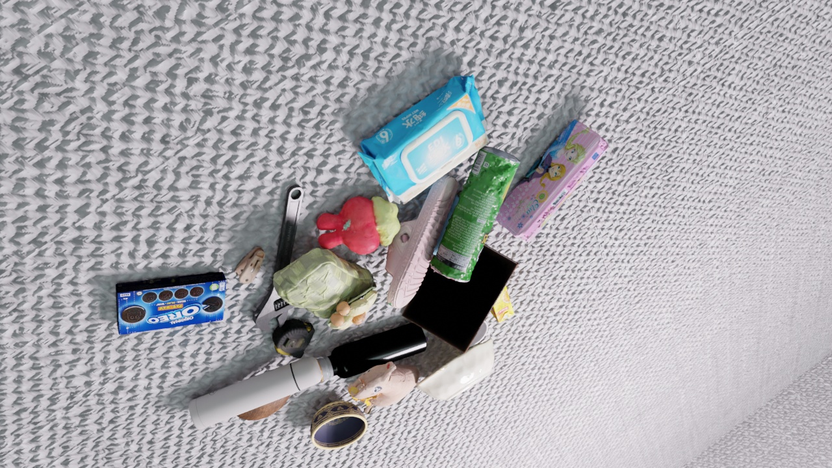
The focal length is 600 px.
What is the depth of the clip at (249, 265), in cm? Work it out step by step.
Edges: (260, 247), (239, 282)
Actual size across the line of sight ~ 6.3 cm
Size in pixels = sqrt((260 - 239)**2 + (282 - 247)**2) = 41 px
Depth = focal length * actual size / size in pixels = 600 * 6.3 / 41 = 92.2 cm
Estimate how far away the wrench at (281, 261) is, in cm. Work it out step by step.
Edges: (303, 189), (265, 330)
Actual size across the line of sight ~ 23.1 cm
Size in pixels = sqrt((303 - 265)**2 + (330 - 189)**2) = 146 px
Depth = focal length * actual size / size in pixels = 600 * 23.1 / 146 = 94.9 cm
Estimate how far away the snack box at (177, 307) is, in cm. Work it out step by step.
Edges: (116, 309), (225, 296)
Actual size across the line of sight ~ 16.3 cm
Size in pixels = sqrt((225 - 116)**2 + (309 - 296)**2) = 110 px
Depth = focal length * actual size / size in pixels = 600 * 16.3 / 110 = 88.9 cm
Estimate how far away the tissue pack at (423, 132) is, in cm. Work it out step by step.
Edges: (373, 176), (480, 99)
Actual size across the line of sight ~ 20.1 cm
Size in pixels = sqrt((480 - 373)**2 + (176 - 99)**2) = 132 px
Depth = focal length * actual size / size in pixels = 600 * 20.1 / 132 = 91.4 cm
